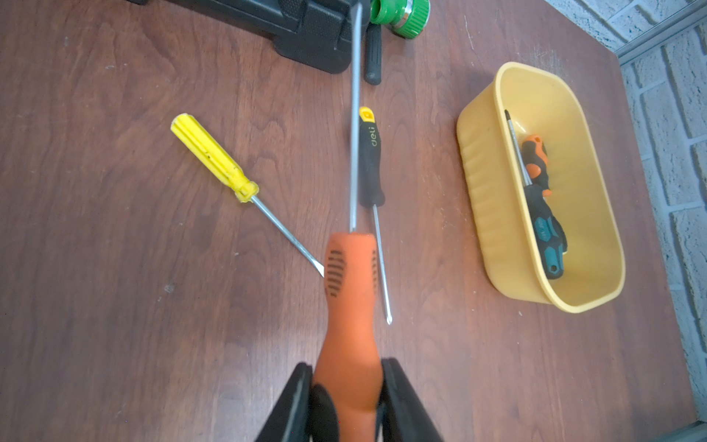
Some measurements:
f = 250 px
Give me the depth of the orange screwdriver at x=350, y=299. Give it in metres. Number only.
0.074
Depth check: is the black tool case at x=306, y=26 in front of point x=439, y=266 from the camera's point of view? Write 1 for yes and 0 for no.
1
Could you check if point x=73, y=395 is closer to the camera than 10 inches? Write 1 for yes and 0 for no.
1
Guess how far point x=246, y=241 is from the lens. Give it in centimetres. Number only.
19.1
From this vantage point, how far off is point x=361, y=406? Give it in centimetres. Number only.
6.9
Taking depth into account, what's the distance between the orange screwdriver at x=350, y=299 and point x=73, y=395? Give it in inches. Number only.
7.2
